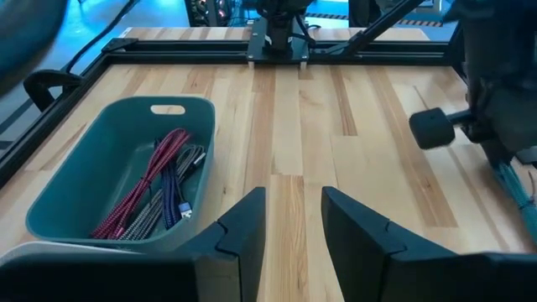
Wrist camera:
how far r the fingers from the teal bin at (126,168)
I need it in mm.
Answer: 341 mm
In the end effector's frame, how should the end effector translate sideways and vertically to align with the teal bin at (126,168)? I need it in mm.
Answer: 212 mm left / 93 mm down
